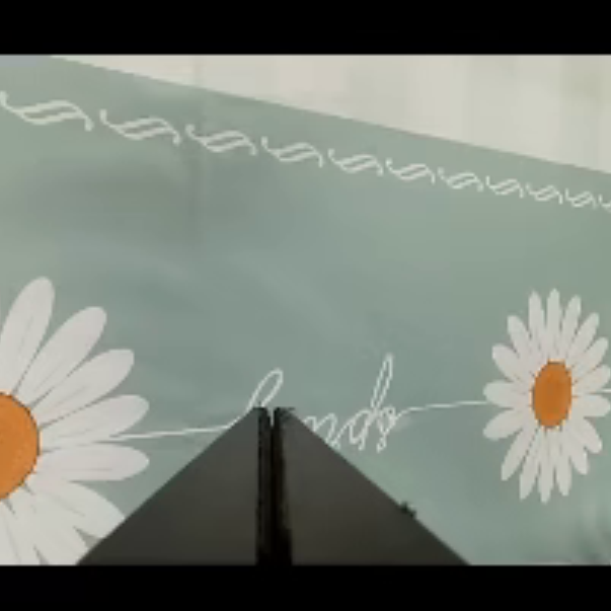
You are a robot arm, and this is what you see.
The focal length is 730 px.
<question>Is the spot at pixel x=345, y=293 at less than 6.1 in from the camera?</question>
<answer>No.</answer>
<question>Checking: how far is the spot at pixel x=591, y=338 from my camera right now in inches?</question>
<answer>17.5 in.</answer>
<question>How far would I have to move to get from the spot at pixel x=481, y=168 to the spot at pixel x=591, y=338 in a straight line in inches?</question>
<answer>5.4 in.</answer>
<question>Determine whether the spot at pixel x=22, y=262 or the spot at pixel x=481, y=168 is closer to the camera.</question>
<answer>The spot at pixel x=22, y=262.</answer>
